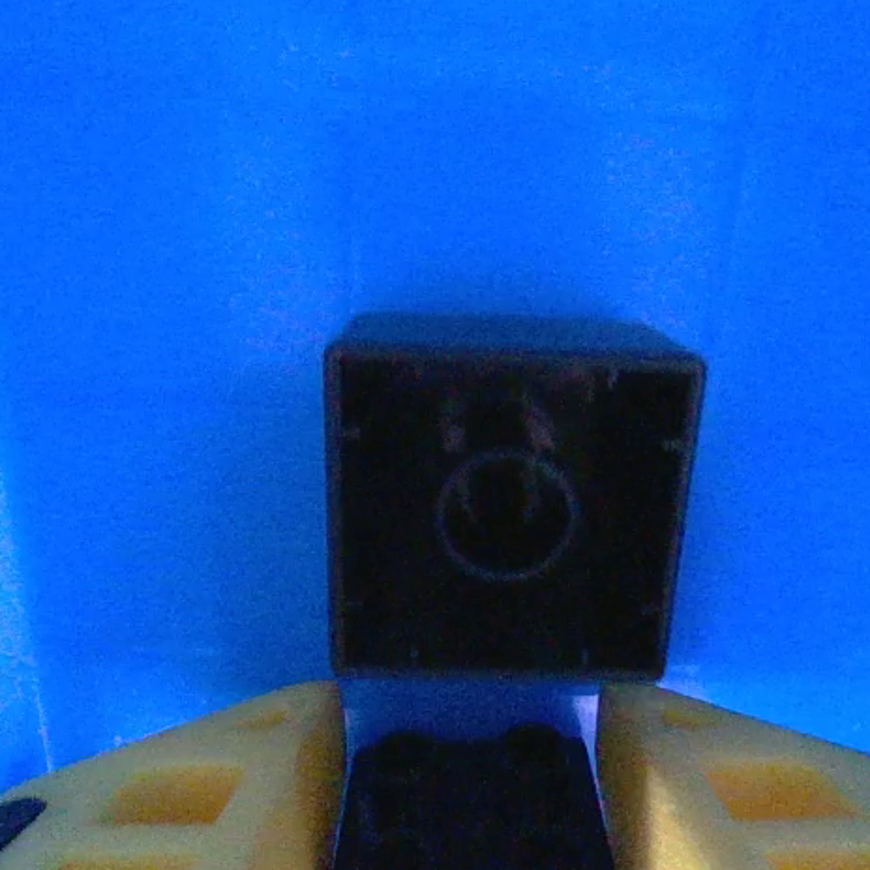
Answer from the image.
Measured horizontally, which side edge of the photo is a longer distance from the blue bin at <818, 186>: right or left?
left

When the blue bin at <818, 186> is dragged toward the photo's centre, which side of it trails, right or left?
right

